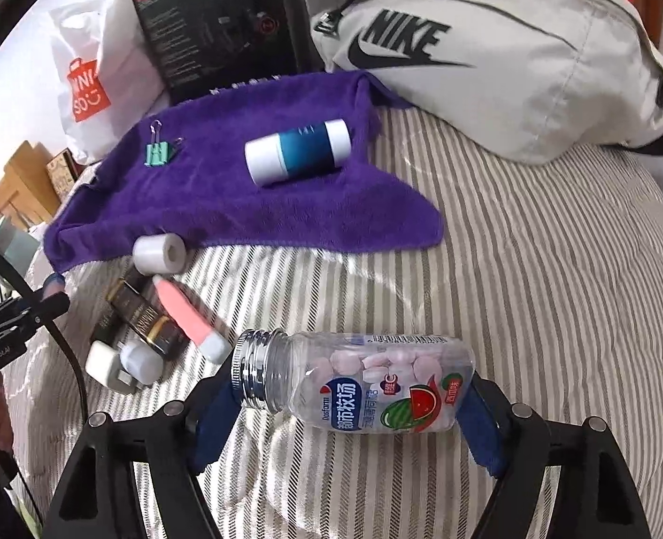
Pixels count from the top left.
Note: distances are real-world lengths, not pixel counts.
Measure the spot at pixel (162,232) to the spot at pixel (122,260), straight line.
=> 76mm.
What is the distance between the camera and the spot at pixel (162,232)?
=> 184mm.
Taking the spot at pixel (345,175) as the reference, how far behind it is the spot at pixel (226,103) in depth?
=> 130mm.
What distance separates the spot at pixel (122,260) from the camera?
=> 214mm.
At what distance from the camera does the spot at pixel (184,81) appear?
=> 321mm.
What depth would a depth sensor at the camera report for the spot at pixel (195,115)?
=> 301mm.
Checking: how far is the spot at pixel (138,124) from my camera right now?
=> 312mm.
